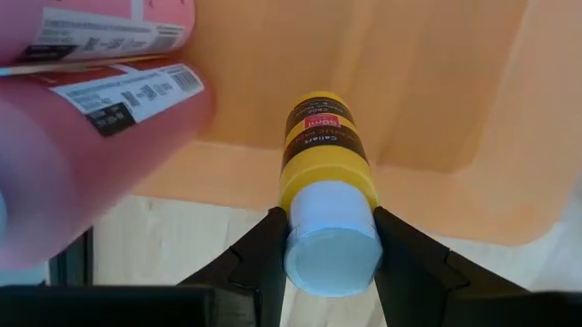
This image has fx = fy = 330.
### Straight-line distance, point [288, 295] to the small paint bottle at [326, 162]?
~183 millimeters.

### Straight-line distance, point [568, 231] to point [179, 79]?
~275 millimeters.

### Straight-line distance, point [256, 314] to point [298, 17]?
~169 millimeters.

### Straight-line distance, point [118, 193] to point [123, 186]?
~3 millimeters.

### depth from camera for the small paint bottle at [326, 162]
~106 millimeters.

